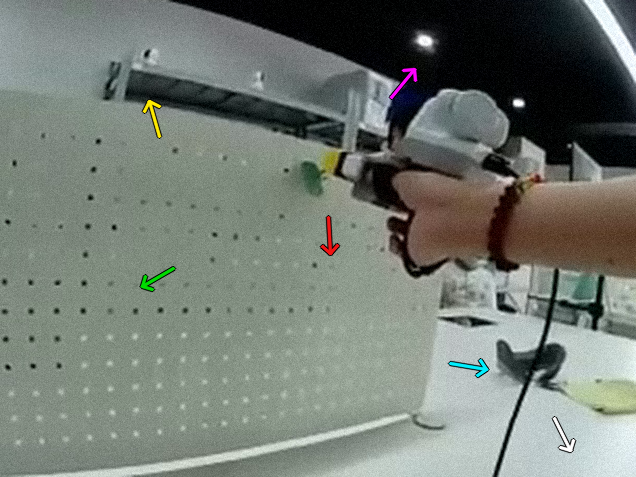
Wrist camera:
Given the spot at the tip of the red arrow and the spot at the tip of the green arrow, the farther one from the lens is the spot at the tip of the red arrow.
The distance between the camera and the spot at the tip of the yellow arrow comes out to 2.58m.
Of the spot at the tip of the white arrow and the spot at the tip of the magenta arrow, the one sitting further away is the spot at the tip of the magenta arrow.
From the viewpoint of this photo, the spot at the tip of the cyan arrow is 0.97m away.
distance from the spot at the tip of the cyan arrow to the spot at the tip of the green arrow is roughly 0.85m
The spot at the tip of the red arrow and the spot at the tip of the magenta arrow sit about 4.23m from each other.
